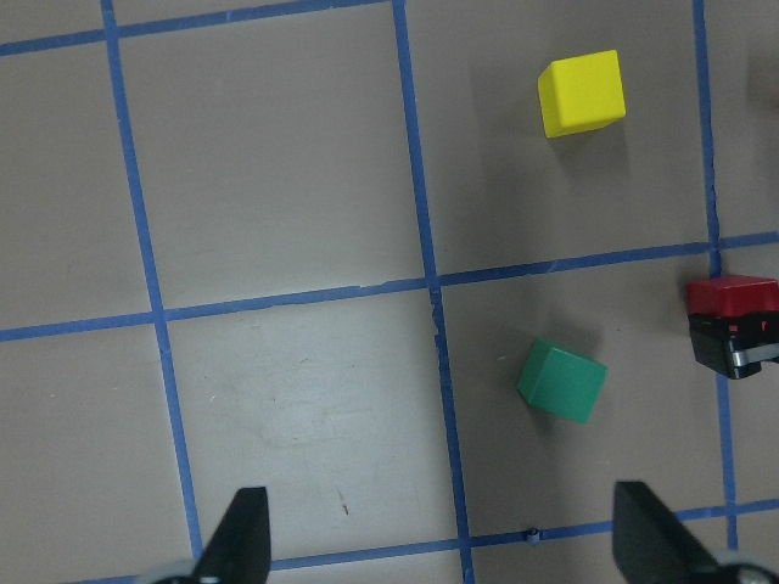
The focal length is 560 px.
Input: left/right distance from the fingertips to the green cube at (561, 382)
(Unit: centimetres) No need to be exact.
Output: 12 right
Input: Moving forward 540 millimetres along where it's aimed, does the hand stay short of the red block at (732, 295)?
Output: No
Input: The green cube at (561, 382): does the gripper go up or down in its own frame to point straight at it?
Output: down
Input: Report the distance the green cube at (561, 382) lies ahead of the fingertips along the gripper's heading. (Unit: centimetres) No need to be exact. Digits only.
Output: 29
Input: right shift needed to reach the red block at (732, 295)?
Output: Yes
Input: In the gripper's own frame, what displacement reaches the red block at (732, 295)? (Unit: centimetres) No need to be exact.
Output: 25 right / 3 up / 28 forward
